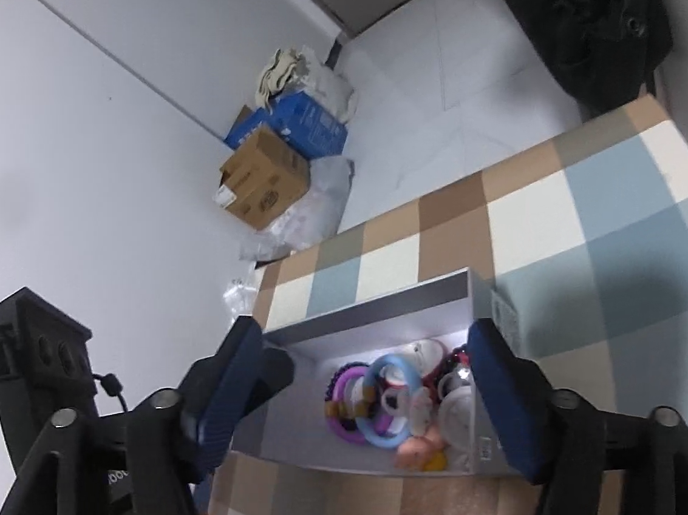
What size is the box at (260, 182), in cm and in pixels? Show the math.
Physical size: about 29.6 cm
Edge pixels: (233, 213), (291, 148)
Apparent size = sqrt((291 - 233)^2 + (213 - 148)^2) = 87 px
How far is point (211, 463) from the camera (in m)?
0.062
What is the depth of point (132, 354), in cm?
87.0
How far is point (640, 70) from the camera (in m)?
0.300
